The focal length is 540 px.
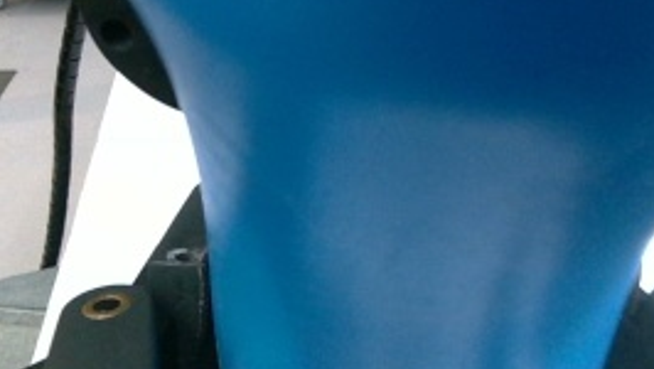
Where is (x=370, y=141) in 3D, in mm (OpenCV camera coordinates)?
(4, -4, 47)

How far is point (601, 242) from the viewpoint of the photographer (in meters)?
0.056

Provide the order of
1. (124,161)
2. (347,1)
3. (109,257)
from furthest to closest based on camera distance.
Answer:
(124,161)
(109,257)
(347,1)

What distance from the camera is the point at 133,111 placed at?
0.323 m

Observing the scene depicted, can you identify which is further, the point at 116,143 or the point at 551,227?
the point at 116,143

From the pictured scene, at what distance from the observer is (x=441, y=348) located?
6.2 cm

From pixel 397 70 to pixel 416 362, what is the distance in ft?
0.123

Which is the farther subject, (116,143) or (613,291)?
(116,143)

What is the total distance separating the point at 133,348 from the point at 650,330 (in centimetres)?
6.6

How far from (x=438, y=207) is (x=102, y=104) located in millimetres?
1548

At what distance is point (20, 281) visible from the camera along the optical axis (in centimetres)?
35.1

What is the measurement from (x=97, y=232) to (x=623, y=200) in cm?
24.5

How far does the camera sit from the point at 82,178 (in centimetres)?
122.9

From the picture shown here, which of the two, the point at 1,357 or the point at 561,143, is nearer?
the point at 561,143

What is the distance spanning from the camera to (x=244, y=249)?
6.2 cm

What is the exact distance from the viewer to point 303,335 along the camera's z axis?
0.064 meters

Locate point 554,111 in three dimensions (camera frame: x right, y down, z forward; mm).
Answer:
(18, -6, 44)

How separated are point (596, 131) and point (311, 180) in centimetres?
2.5

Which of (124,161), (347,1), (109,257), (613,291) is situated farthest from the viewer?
(124,161)

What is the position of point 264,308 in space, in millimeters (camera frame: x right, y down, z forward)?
(-8, 15, 65)

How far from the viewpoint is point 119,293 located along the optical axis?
0.075m

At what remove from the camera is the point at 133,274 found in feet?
0.773
